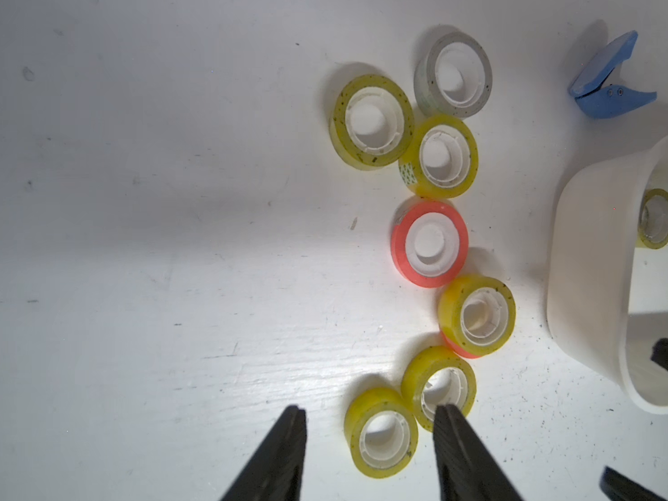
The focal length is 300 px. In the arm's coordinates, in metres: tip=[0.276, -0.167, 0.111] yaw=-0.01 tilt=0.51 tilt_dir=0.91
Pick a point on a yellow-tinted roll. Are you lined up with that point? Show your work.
Yellow-tinted roll: pixel (355, 419)
Where the gripper would land: (323, 321)
Gap right in the image ≈ 0.017 m
Gap up in the image ≈ -0.057 m
Image right, in the arm's axes = (cos(yaw), sin(yaw)) = (cos(-0.01), sin(-0.01)) = (1.000, -0.010)
Image up, in the arm's axes = (-sin(yaw), cos(yaw)) = (0.010, 1.000)
Move = gap right × image right + gap up × image up = 0.017 × (1.000, -0.010) + (-0.057) × (0.010, 1.000) = (0.016, -0.057) m
Target = tip + move = (0.276, -0.167) + (0.016, -0.057) = (0.292, -0.224) m
Distance to move = √(0.016² + (-0.057)²) = 0.059 m
Lined up (within 0.02 m)? 0.059 ≥ 0.02, so no
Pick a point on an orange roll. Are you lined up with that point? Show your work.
Orange roll: pixel (399, 248)
Where the gripper would land: (323, 321)
Gap right in the image ≈ 0.048 m
Gap up in the image ≈ 0.041 m
Image right, in the arm's axes = (cos(yaw), sin(yaw)) = (cos(-0.01), sin(-0.01)) = (1.000, -0.010)
Image up, in the arm's axes = (-sin(yaw), cos(yaw)) = (0.010, 1.000)
Move = gap right × image right + gap up × image up = 0.048 × (1.000, -0.010) + 0.041 × (0.010, 1.000) = (0.048, 0.041) m
Target = tip + move = (0.276, -0.167) + (0.048, 0.041) = (0.324, -0.126) m
Distance to move = √(0.048² + 0.041²) = 0.063 m
Lined up (within 0.02 m)? 0.063 ≥ 0.02, so no
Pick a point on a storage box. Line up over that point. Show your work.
Storage box: pixel (591, 270)
Where the gripper would land: (323, 321)
Gap right in the image ≈ 0.167 m
Gap up in the image ≈ 0.027 m
Image right, in the arm's axes = (cos(yaw), sin(yaw)) = (cos(-0.01), sin(-0.01)) = (1.000, -0.010)
Image up, in the arm's axes = (-sin(yaw), cos(yaw)) = (0.010, 1.000)
Move = gap right × image right + gap up × image up = 0.167 × (1.000, -0.010) + 0.027 × (0.010, 1.000) = (0.167, 0.025) m
Target = tip + move = (0.276, -0.167) + (0.167, 0.025) = (0.443, -0.142) m
Distance to move = √(0.167² + 0.025²) = 0.169 m
Lined up before moving (within 0.02 m)? 0.169 ≥ 0.02, so no
